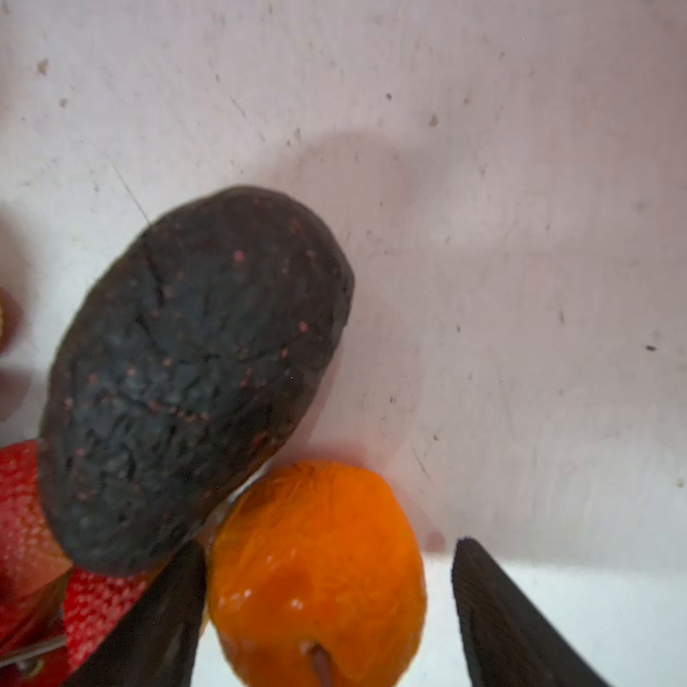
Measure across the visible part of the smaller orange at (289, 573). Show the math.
Actual size ~ 4.9 cm
Endpoints: (209, 573), (423, 573)
Size in the image = 423 - 209 = 214 px
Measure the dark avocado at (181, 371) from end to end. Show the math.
Actual size ~ 8.0 cm
Endpoints: (46, 517), (321, 221)
Size in the image = sqrt((321 - 46)**2 + (517 - 221)**2) = 404 px
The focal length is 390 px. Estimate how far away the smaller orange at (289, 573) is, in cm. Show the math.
Depth = focal length * actual size / size in the image = 390 * 4.9 / 214 = 8.9 cm
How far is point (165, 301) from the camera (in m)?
0.07
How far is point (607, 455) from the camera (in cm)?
10.9
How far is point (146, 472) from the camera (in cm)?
7.1
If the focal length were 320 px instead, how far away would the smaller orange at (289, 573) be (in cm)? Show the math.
Depth = focal length * actual size / size in the image = 320 * 4.9 / 214 = 7.3 cm
